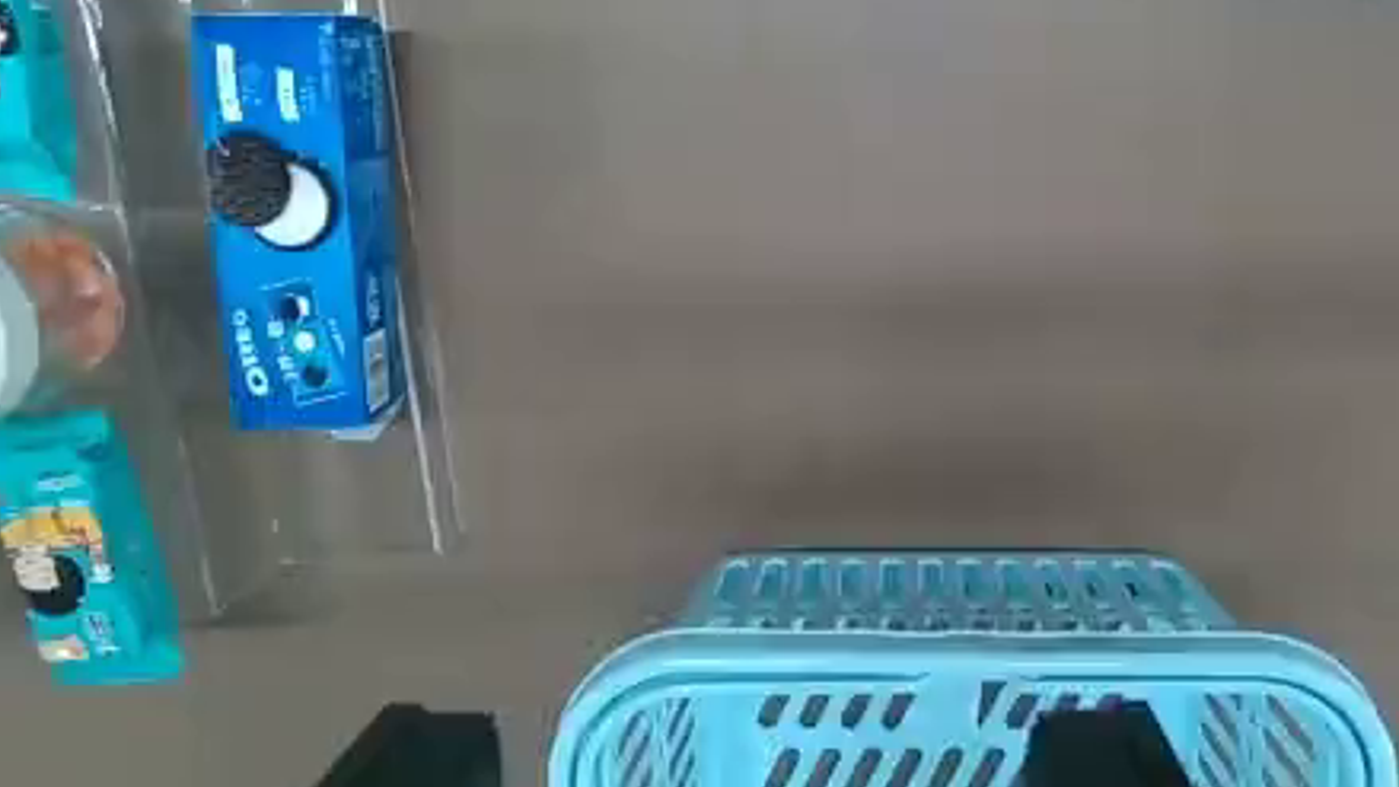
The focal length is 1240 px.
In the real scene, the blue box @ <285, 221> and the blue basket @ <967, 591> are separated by 34.2 cm, point to point.
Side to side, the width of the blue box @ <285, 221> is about 7.5 cm.
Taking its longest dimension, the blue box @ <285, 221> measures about 17.4 cm.
